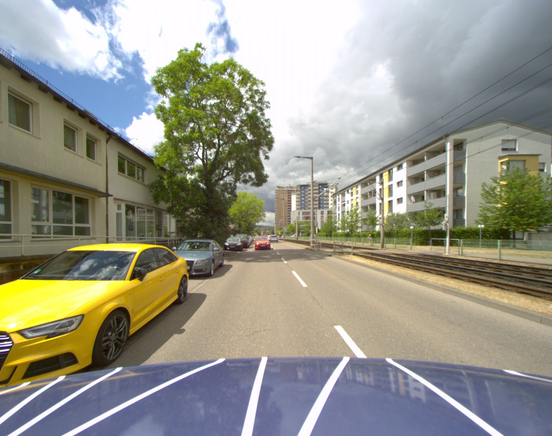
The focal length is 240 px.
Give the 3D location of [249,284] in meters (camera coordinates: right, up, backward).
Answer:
(-0.92, -2.27, -8.02)

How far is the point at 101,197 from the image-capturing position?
37.2ft

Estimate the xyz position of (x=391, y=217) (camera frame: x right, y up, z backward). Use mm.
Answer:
(16502, 1, -35874)

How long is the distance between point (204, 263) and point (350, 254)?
12796 mm

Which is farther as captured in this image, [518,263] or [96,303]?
[518,263]

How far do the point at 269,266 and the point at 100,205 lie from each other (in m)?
9.07

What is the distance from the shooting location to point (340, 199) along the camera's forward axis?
2776 inches

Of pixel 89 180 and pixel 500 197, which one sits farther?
pixel 500 197

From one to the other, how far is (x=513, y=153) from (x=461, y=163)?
5.64 metres

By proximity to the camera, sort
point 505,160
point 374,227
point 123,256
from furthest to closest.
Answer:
point 374,227 > point 505,160 > point 123,256

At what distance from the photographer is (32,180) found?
24.8 ft

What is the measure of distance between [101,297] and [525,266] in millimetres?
17019

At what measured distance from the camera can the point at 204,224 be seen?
1678 centimetres

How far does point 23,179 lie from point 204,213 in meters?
11.3

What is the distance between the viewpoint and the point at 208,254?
372 inches

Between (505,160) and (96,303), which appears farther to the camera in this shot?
(505,160)

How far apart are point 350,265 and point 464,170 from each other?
1111 inches

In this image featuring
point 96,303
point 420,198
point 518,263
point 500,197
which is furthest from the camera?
point 420,198

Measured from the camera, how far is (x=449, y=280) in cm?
884

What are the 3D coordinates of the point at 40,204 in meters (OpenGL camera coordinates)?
(-8.86, 0.51, -8.74)

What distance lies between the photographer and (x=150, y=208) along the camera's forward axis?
53.6 ft

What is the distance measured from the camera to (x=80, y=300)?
112 inches

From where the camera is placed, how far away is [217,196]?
17.3 meters
